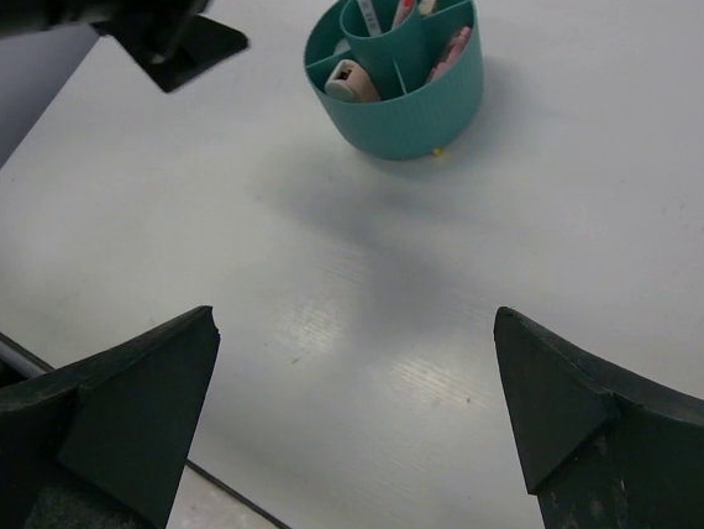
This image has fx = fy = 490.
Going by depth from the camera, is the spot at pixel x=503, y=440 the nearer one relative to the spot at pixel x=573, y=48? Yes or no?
yes
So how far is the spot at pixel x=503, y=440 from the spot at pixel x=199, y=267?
32 cm
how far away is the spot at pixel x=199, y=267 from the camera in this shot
49 cm
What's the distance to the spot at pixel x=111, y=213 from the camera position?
56 cm
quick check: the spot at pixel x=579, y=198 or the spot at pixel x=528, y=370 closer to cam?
the spot at pixel x=528, y=370
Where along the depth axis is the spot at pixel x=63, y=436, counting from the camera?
8 cm
